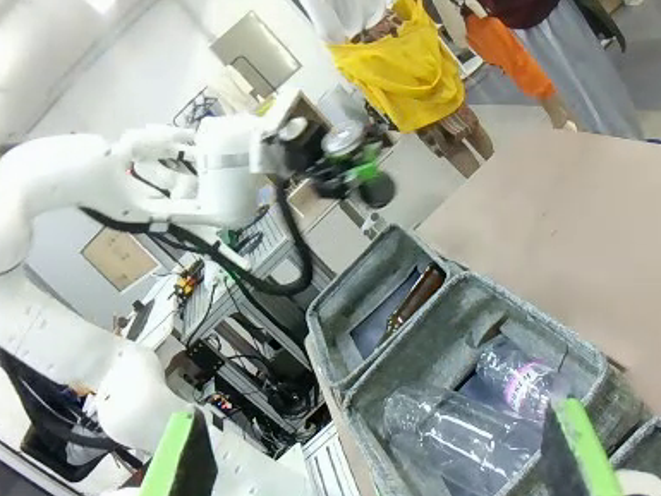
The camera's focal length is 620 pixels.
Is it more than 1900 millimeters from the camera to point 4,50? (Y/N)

Y

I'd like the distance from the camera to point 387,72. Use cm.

It's 228.5 centimeters away.

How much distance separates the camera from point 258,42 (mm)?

5565 millimeters.

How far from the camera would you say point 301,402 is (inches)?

I'd say 108.2 inches.

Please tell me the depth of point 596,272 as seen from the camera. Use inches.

The camera is 26.8 inches from point 596,272.

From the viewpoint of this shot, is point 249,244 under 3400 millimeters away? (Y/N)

Y

